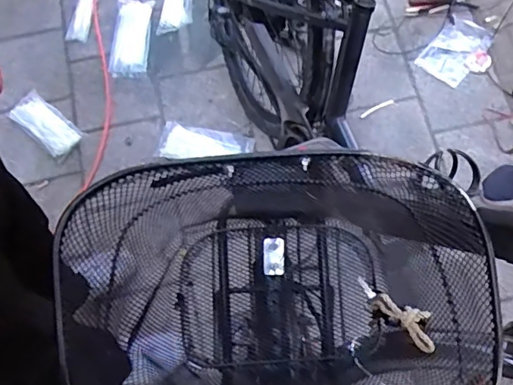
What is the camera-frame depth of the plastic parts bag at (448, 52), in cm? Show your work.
Edges: (484, 26), (437, 79)
Actual size across the view ≈ 21.6 cm
Size in pixels = √((484 − 437)² + (79 − 26)²) = 71 px
Focal length ≈ 520 px
Distance = focal length × actual size / size in pixels = 520 × 21.6 / 71 = 158.2 cm
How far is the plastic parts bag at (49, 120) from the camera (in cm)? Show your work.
Edges: (19, 101), (72, 149)
Actual size across the view ≈ 21.3 cm
Size in pixels = √((72 − 19)² + (149 − 101)²) = 72 px
Distance = focal length × actual size / size in pixels = 520 × 21.3 / 72 = 153.8 cm
